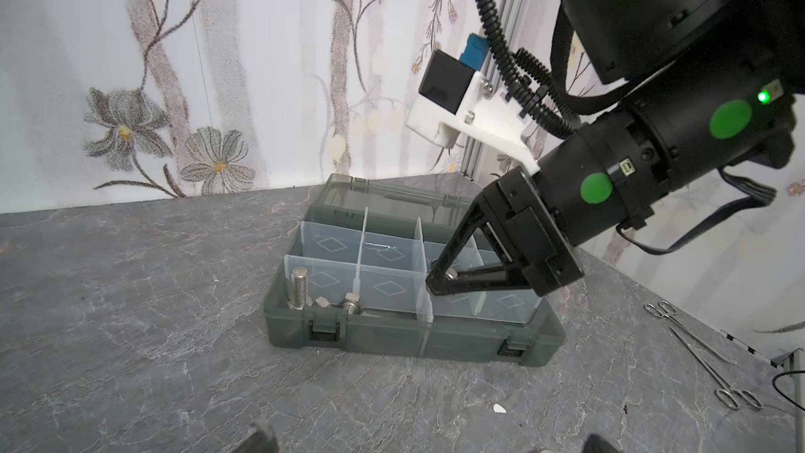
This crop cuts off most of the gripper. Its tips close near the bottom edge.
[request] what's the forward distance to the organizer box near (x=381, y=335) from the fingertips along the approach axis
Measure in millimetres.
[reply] I'd say 165 mm.
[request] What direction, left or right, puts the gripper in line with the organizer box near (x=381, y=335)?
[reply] The organizer box near (x=381, y=335)? left.
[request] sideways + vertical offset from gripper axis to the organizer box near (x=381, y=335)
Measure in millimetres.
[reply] Go 40 mm to the left and 89 mm down.
